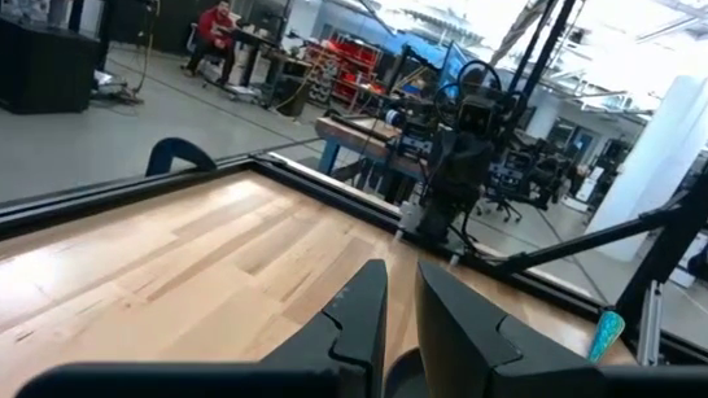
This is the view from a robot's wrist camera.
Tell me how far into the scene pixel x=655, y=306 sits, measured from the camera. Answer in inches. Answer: about 26.1 inches
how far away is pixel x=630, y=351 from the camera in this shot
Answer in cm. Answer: about 66.0 centimetres
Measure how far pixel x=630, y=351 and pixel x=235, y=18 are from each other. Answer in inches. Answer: about 224.6 inches
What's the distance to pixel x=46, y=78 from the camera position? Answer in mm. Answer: about 3141 millimetres
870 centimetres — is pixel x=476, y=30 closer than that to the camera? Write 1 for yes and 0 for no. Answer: 1
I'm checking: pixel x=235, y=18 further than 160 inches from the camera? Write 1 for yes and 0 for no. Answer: 1
